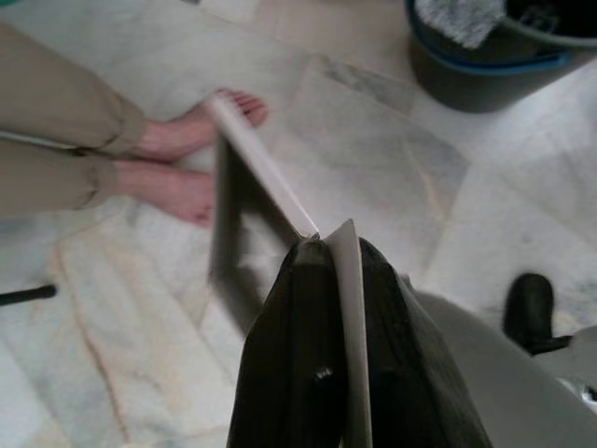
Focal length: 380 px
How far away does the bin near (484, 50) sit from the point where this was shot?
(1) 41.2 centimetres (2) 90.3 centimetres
(1) 41.2 centimetres
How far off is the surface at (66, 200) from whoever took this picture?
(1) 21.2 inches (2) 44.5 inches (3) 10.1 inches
(1) 21.2 inches
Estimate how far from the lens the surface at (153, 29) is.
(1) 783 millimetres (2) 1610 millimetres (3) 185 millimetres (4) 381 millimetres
(1) 783 millimetres
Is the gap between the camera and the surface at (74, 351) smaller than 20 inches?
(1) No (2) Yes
(1) No
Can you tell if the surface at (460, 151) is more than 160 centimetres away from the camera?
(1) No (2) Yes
(1) No
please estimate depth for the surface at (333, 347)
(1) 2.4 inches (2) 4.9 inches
(1) 2.4 inches
